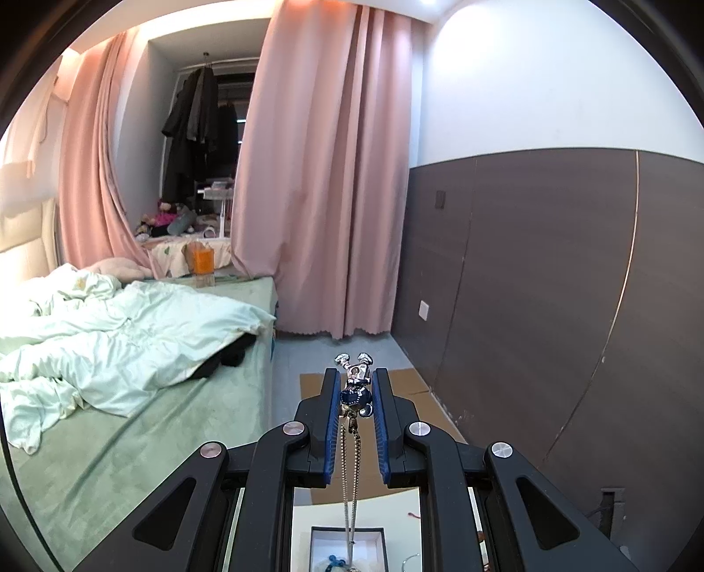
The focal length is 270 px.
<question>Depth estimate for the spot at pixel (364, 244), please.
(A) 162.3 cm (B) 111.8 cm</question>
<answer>A</answer>
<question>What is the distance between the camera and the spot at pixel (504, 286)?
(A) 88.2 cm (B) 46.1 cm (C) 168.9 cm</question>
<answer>A</answer>
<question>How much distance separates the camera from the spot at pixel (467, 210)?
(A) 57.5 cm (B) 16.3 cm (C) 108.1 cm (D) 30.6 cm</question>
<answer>C</answer>
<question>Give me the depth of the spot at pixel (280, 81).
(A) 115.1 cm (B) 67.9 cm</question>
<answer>A</answer>
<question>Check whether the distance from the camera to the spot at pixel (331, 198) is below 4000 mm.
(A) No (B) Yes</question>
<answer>B</answer>
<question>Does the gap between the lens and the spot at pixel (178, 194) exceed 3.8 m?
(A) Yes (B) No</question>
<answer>B</answer>
